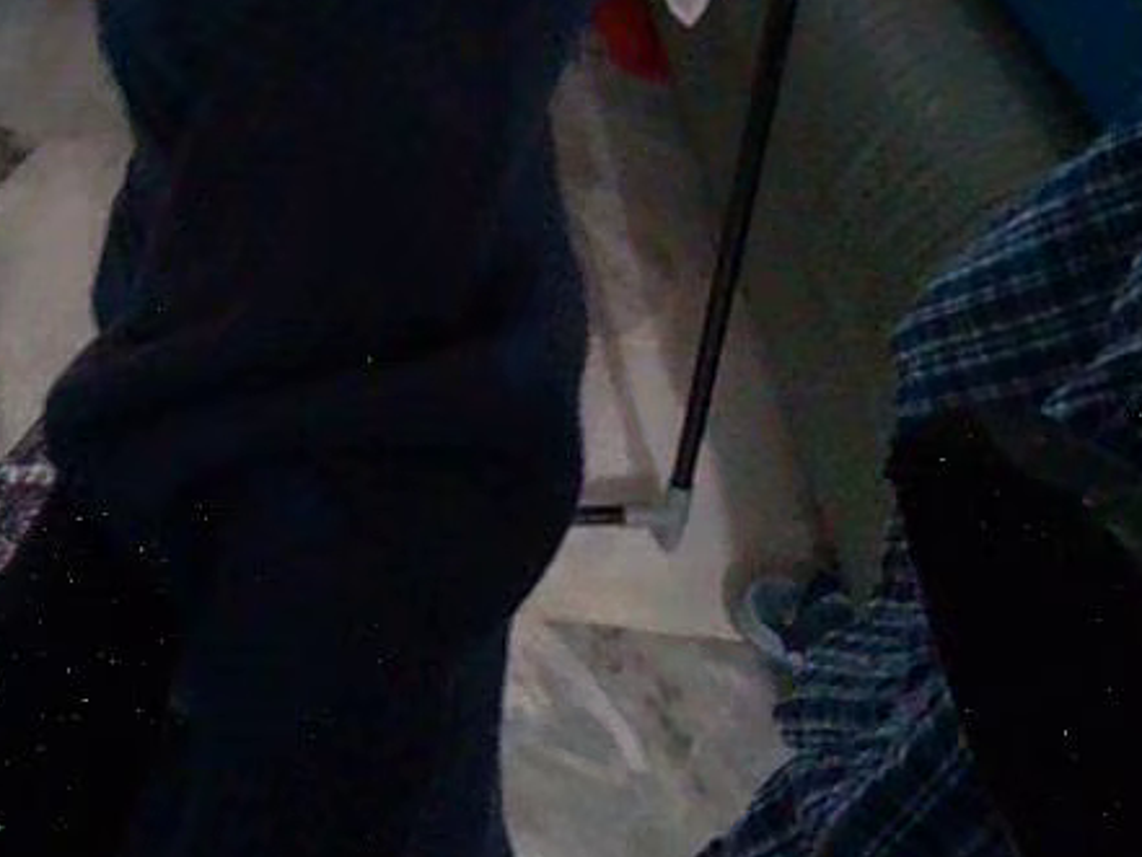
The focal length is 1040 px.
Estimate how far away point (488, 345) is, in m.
0.067
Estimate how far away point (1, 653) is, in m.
0.060
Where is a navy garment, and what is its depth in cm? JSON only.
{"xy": [314, 415], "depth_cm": 6.4}
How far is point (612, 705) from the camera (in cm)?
82.4
